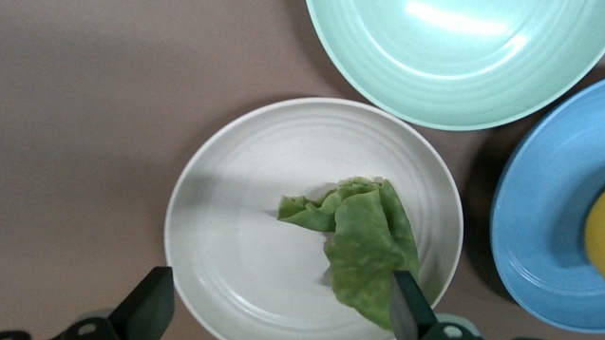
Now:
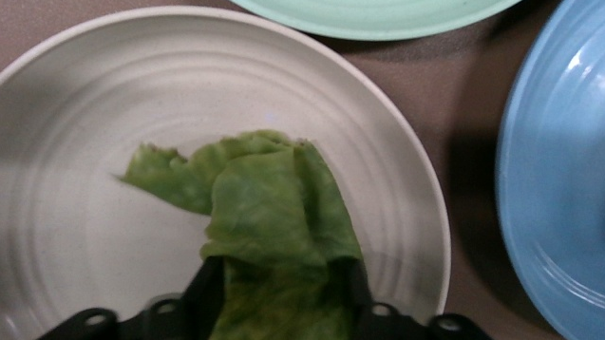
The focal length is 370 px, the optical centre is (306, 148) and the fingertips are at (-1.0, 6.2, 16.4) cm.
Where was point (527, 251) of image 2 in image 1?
[502, 250]
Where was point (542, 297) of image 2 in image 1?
[507, 277]
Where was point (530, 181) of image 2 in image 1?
[510, 211]
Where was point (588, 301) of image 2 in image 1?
[530, 281]
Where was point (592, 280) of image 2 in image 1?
[533, 269]
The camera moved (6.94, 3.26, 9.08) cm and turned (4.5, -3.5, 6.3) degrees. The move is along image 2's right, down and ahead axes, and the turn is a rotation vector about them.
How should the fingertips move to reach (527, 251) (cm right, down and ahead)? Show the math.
Match in image 1: (502, 250)
Lens distortion: small, but the point shifts too little to triangulate reliably
Depth ≈ 15.0 cm
Right of the camera = (x - centre x) * depth / focal length = (527 - 306) * 15.0 / 370 = 9.0 cm
Down from the camera = (y - centre y) * depth / focal length = (251 - 148) * 15.0 / 370 = 4.2 cm
From the fingertips = (right, down, depth) - fingertips = (9.0, 4.2, 15.0) - (-1.0, 6.2, 16.4) = (10.0, -2.0, -1.4) cm
If I closed now, would that point be between the fingertips? no
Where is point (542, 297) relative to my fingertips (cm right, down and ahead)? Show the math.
Match in image 1: (507, 277)
Lens distortion: small
Without the rotation = (507, 277) rotated by (-4.5, 3.5, -6.3) degrees = (560, 290)
Disparity in x = 560 - 542 = 18 px
Pixels from centre = 560 - 306 = 254 px
Depth = (focal length * move right - pixels from centre * move ahead) / disparity = (370 * 6.94 - 254 * 9.08) / 18 = (2567.8 - 2306.32) / 18 = 261.48 / 18 = 14.5 cm
Right of the camera ≈ 9.4 cm
Down from the camera ≈ 5.9 cm
From the fingertips = (right, down, depth) - fingertips = (9.4, 5.9, 14.5) - (-1.0, 6.2, 16.4) = (10.4, -0.3, -1.9) cm
If I closed now, would that point be between the fingertips? no
